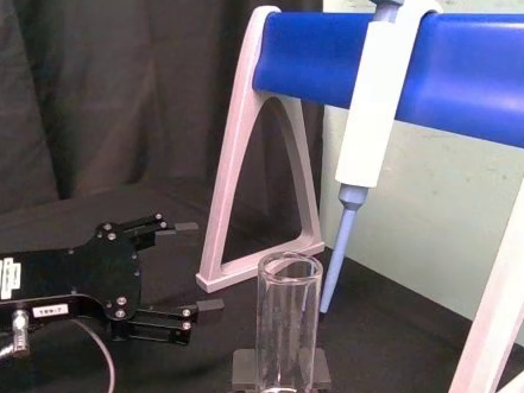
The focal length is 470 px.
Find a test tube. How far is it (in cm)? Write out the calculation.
Pixel: (279, 303)
Edge pixels: (256, 354), (314, 356)
Size in pixels = √((314 − 256)² + (356 − 354)²) = 58 px
True size ≈ 1.7 cm
Depth = focal length × true size ÷ size in pixels = 470 × 1.7 ÷ 58 = 13.8 cm
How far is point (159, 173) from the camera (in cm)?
79.5
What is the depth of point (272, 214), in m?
0.96
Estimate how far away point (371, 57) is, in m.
0.29
